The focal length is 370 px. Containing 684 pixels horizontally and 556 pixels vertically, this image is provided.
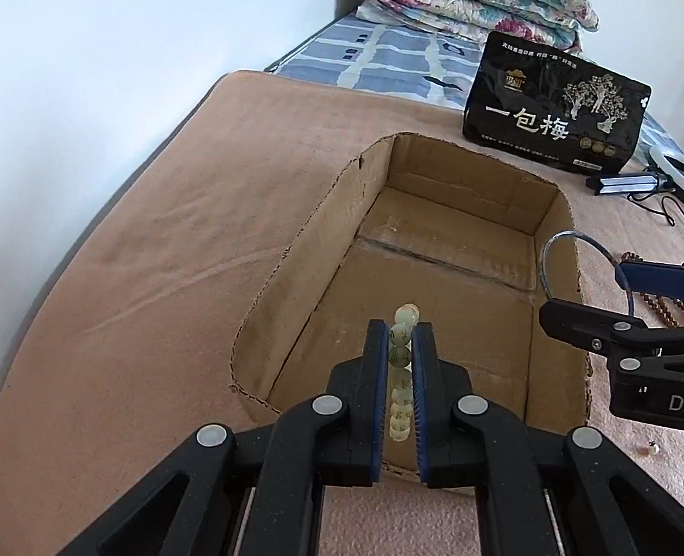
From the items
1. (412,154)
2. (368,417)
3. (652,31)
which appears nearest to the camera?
(368,417)

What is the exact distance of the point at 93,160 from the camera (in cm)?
28.3

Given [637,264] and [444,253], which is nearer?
[637,264]

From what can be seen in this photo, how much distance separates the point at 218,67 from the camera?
0.447 meters

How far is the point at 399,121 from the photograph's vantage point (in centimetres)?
44.3

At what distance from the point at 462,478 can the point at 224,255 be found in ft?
0.833

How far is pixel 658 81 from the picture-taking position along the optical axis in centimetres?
107.1

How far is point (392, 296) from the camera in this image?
266 millimetres

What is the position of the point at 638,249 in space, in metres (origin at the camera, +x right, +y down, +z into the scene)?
(0.337, -0.024, 0.327)

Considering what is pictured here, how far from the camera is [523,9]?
754 mm

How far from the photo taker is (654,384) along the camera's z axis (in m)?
0.078

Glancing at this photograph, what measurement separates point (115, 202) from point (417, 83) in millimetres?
502

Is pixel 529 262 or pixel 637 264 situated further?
pixel 529 262

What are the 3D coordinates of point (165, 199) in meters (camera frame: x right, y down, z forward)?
(-0.168, -0.068, 0.317)

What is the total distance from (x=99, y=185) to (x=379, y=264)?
28.2 cm

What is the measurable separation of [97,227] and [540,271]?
39.0 centimetres

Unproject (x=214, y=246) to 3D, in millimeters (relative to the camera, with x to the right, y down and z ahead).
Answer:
(-103, -23, 287)

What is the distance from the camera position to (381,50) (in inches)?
27.80

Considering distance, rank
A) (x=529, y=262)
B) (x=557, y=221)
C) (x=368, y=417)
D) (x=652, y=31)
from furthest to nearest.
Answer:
(x=652, y=31)
(x=529, y=262)
(x=557, y=221)
(x=368, y=417)

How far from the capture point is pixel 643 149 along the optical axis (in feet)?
1.754

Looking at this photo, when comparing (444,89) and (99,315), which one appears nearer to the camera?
(99,315)

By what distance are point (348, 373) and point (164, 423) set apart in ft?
0.542

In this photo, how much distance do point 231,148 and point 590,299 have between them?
1.277ft
